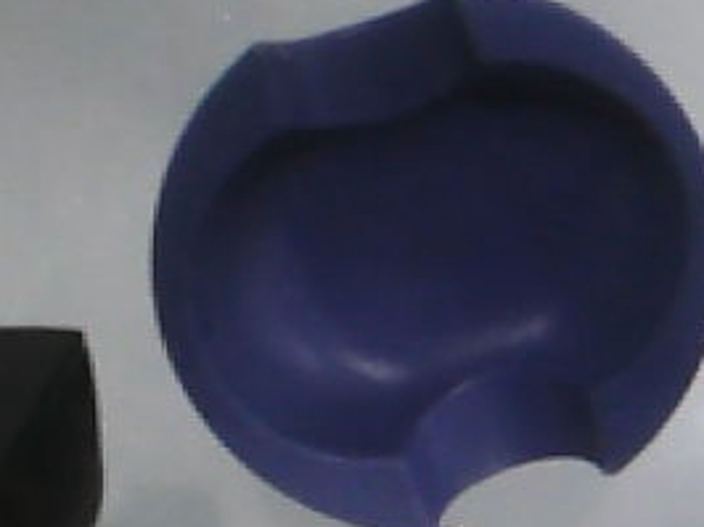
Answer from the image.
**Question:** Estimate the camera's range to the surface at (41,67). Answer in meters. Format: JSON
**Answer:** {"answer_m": 0.199}

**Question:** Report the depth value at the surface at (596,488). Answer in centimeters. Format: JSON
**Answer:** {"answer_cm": 20.7}

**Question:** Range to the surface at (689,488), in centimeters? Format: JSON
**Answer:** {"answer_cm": 20.6}

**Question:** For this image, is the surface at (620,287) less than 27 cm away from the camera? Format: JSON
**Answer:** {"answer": true}

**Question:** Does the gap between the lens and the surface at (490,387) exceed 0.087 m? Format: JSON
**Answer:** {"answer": true}

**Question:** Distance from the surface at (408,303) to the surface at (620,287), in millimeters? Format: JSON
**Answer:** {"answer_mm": 24}

